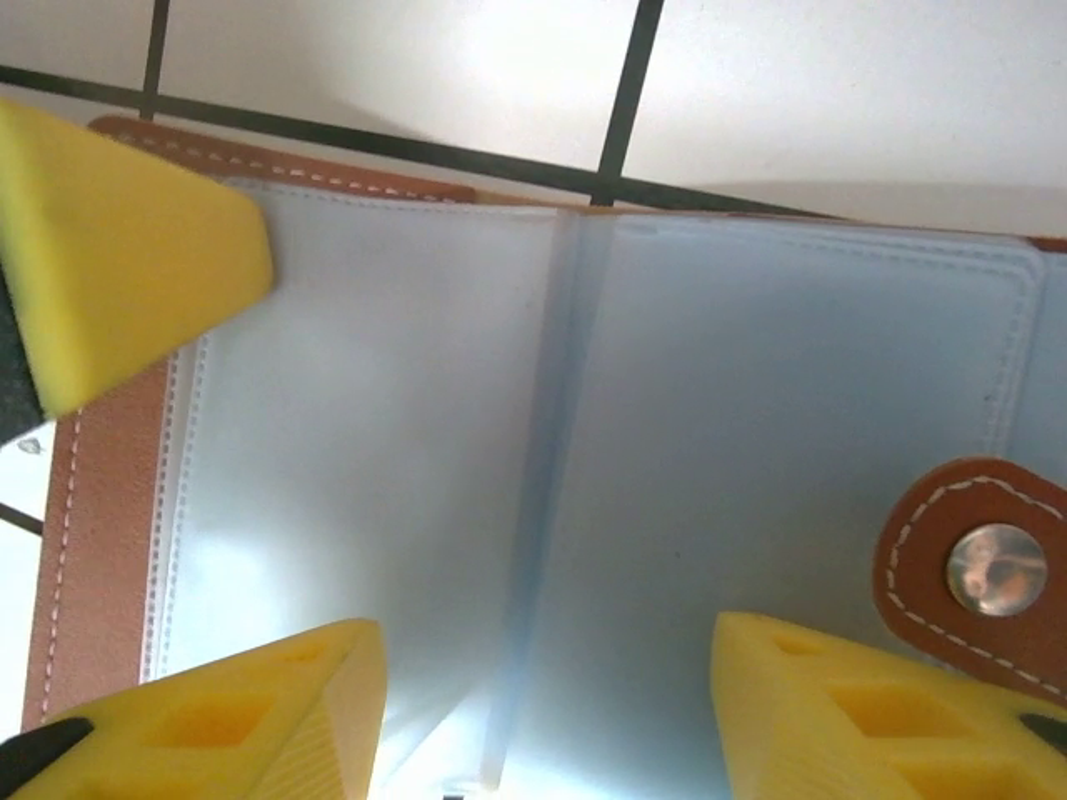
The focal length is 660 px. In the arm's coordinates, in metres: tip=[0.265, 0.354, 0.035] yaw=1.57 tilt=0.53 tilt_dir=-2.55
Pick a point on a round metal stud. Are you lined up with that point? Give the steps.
Round metal stud: pixel (997, 567)
Where the gripper would land: (573, 617)
Offset right in the picture ≈ 0.059 m
Offset up in the picture ≈ 0.012 m
Picture right, in the arm's axes = (cos(yaw), sin(yaw)) = (cos(1.57), sin(1.57)) = (0.001, 1.000)
Picture up, in the arm's axes = (-sin(yaw), cos(yaw)) = (-1.000, 0.001)
Move = offset right * picture right + offset up * picture up = 0.059 * (0.001, 1.000) + 0.012 * (-1.000, 0.001) = (-0.012, 0.059) m
Target = tip + move = (0.265, 0.354) + (-0.012, 0.059) = (0.253, 0.413) m
Length of the move = sqrt((-0.012)^2 + 0.059^2) = 0.060 m
Lined up (within 0.02 m)? 0.060 >= 0.02, so no
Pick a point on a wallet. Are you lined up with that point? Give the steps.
Wallet: pixel (539, 440)
Where the gripper would land: (573, 617)
Offset right in the picture ≈ -0.005 m
Offset up in the picture ≈ 0.029 m
Picture right, in the arm's axes = (cos(yaw), sin(yaw)) = (cos(1.57), sin(1.57)) = (0.001, 1.000)
Picture up, in the arm's axes = (-sin(yaw), cos(yaw)) = (-1.000, 0.001)
Move = offset right * picture right + offset up * picture up = -0.005 * (0.001, 1.000) + 0.029 * (-1.000, 0.001) = (-0.029, -0.005) m
Target = tip + move = (0.265, 0.354) + (-0.029, -0.005) = (0.236, 0.349) m
Length of the move = sqrt((-0.029)^2 + (-0.005)^2) = 0.029 m
Lined up (within 0.02 m)? 0.029 >= 0.02, so no
